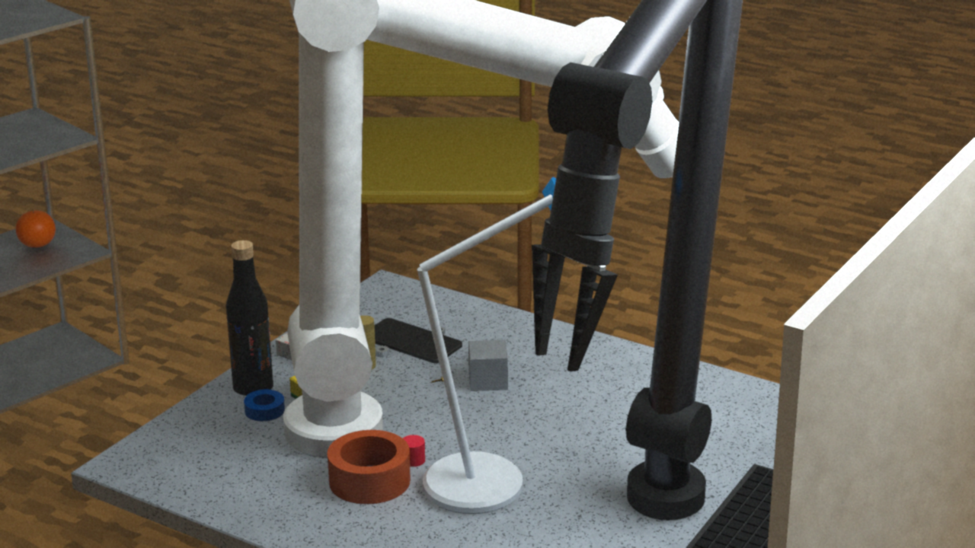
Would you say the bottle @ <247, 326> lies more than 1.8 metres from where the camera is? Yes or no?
Yes
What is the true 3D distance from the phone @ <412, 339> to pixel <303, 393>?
Around 0.31 metres
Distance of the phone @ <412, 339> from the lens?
Around 2.75 metres
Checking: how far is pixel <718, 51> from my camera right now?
Around 2.13 metres
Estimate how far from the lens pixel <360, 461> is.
Around 2.44 metres
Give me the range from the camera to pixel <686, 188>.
Around 2.19 metres
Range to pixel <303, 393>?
Around 2.48 metres
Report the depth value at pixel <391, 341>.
Around 2.75 metres
